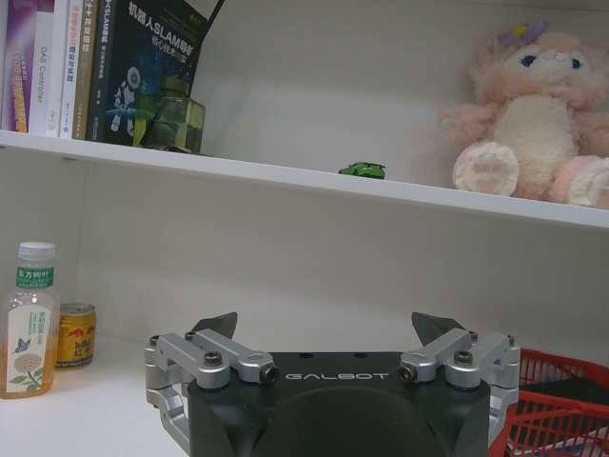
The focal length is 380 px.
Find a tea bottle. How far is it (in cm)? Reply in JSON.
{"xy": [28, 319], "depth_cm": 47.8}
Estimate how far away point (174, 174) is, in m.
0.679
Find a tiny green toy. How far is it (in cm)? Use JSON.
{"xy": [363, 171], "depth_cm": 45.3}
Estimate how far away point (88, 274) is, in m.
0.711
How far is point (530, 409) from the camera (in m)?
0.468
